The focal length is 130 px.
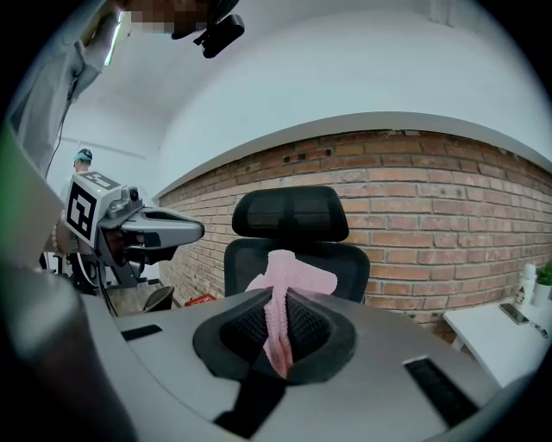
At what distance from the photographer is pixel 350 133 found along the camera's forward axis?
1.628ft

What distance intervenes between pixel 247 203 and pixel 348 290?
468 mm

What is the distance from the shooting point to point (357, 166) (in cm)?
48.6

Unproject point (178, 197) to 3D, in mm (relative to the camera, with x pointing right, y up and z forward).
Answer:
(-1234, 278, 1328)

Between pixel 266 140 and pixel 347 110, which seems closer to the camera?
pixel 347 110

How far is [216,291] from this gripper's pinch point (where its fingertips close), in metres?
0.989

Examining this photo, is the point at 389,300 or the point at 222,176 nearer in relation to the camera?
the point at 389,300

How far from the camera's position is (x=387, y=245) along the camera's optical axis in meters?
0.413

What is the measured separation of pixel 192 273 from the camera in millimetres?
1027

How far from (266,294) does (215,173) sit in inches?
42.77

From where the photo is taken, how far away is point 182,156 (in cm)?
96.4

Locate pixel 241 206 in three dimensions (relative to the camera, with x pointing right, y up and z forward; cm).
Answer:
(-13.4, 4.7, 44.8)

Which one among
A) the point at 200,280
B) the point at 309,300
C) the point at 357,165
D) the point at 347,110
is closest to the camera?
the point at 309,300

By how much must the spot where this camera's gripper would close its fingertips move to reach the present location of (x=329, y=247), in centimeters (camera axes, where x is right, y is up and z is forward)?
(19.3, -5.0, 35.8)

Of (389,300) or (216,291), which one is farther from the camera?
(216,291)

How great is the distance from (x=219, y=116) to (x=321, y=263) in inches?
41.69

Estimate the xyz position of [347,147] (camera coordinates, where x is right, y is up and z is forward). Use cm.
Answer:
(30.8, 33.3, 50.6)

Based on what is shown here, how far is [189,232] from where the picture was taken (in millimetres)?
145

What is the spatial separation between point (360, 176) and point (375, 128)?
221 mm

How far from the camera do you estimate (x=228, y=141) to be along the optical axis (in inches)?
25.29

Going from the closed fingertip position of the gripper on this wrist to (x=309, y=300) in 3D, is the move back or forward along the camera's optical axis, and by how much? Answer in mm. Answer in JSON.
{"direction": "back", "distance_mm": 31}

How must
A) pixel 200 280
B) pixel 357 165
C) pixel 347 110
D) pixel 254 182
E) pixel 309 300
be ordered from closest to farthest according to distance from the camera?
pixel 309 300, pixel 347 110, pixel 357 165, pixel 254 182, pixel 200 280

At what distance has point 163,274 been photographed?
1.540 metres

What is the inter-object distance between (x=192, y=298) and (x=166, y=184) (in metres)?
1.299

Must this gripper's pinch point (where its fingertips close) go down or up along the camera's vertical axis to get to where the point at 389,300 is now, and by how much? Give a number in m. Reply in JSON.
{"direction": "down", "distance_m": 0.271}

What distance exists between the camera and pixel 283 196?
1.412 ft

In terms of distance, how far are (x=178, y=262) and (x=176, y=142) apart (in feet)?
4.443
